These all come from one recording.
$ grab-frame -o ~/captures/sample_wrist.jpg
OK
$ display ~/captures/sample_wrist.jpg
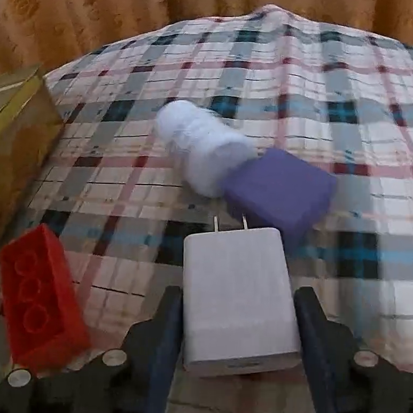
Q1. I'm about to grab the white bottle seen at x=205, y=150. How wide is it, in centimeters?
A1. 3.0 centimetres.

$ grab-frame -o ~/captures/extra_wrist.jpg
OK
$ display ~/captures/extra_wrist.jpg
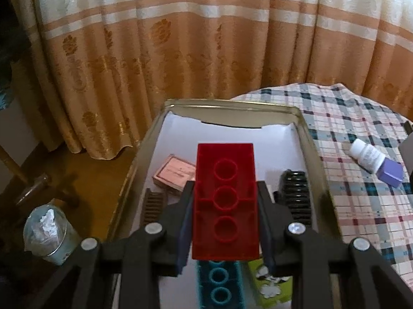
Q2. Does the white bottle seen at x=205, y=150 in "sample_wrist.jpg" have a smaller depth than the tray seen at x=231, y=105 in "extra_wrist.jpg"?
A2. Yep.

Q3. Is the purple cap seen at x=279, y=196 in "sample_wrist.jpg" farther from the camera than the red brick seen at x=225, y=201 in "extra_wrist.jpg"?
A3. Yep.

